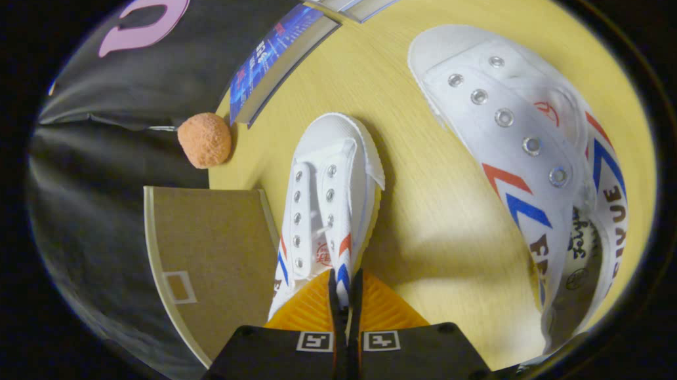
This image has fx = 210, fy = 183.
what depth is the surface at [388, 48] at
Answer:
16.9 centimetres
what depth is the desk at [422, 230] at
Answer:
15.7 centimetres
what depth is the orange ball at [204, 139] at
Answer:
36.0 centimetres
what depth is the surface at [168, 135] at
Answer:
60.1 centimetres
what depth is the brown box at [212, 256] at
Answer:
19.9 centimetres
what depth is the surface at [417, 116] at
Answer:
15.7 centimetres
